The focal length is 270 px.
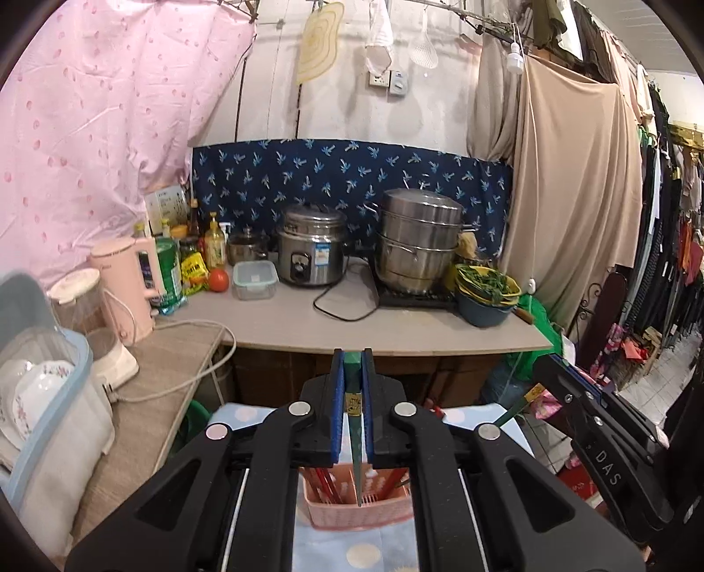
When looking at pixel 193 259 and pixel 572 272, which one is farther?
pixel 572 272

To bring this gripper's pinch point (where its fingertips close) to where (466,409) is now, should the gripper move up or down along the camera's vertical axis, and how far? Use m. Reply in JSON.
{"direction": "down", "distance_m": 0.254}

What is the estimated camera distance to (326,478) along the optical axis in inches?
11.18

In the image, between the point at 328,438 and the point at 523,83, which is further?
the point at 523,83

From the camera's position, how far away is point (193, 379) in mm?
462

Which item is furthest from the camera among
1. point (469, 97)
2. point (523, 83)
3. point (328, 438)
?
point (469, 97)

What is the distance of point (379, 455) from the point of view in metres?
0.063

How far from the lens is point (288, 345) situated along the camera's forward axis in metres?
0.664

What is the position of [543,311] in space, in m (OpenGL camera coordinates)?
(0.915, -0.123, -1.070)

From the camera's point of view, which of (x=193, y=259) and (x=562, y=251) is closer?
(x=193, y=259)

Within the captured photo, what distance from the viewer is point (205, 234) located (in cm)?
92.5

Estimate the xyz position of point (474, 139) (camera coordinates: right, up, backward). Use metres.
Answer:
(0.581, 0.702, -1.068)

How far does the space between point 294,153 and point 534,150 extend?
3.358 feet

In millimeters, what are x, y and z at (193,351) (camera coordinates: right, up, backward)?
(-373, -154, -542)

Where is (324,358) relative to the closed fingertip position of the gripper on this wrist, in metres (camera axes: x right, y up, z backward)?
(-0.088, -0.189, -0.677)

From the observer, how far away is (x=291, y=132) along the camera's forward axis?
1.042 meters

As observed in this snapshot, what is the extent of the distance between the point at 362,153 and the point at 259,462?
1.113m

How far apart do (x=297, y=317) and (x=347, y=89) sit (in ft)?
3.257

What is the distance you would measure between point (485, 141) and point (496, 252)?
0.524 meters

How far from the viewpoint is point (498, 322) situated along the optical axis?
2.708 feet

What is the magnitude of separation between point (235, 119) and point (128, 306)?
37.28 inches

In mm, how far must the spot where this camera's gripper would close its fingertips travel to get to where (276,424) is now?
66

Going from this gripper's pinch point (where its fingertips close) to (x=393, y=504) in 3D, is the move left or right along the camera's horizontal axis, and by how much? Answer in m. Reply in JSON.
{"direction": "right", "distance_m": 0.049}

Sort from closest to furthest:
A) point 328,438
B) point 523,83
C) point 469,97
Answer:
point 328,438
point 523,83
point 469,97

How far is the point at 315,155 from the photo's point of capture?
997mm

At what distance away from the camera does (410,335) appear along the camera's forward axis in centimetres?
75.9

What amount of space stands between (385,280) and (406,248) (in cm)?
15.6
